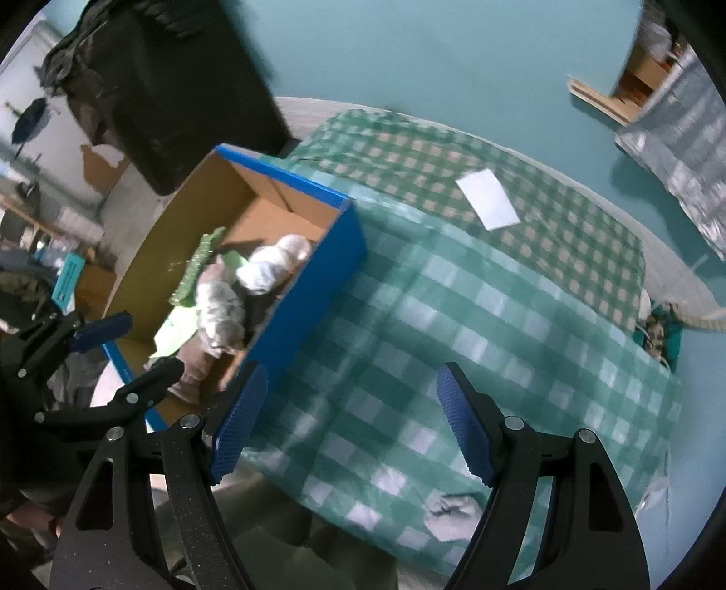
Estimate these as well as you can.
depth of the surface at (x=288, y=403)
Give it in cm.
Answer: 30.2
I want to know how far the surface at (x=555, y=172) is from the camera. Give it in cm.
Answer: 60.3
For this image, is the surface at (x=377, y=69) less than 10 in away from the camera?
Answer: No.
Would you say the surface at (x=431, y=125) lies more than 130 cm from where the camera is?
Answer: No.
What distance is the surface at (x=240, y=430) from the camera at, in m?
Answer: 0.083
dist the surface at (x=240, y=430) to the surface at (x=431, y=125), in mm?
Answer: 903
